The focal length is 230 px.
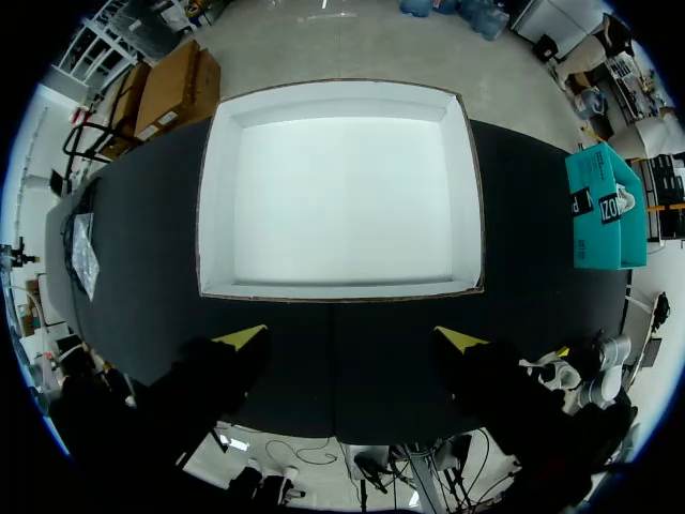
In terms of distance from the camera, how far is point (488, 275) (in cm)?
35.1

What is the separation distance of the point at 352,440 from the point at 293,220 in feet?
1.549

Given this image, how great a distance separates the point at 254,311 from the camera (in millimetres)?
359

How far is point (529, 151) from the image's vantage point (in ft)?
1.123

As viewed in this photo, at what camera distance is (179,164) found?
0.358 m

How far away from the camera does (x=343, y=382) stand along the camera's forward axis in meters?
0.360

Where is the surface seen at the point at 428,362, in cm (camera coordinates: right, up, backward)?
(14.8, -20.0, -35.6)

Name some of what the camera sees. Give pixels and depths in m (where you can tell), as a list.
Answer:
- teal shoebox [605,209]
- white box [337,205]: 0.353 m

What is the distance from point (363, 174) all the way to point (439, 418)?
51.4 cm

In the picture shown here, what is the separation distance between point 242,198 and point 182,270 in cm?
19.4

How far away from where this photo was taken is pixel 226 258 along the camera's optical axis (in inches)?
13.07

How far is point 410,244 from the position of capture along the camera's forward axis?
0.351 m

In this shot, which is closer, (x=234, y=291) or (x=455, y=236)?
(x=234, y=291)

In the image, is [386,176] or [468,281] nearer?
[468,281]

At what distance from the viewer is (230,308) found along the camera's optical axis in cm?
36.0

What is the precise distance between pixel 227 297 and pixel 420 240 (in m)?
0.296

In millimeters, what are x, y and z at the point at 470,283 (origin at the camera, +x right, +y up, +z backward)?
(166, -42, -271)
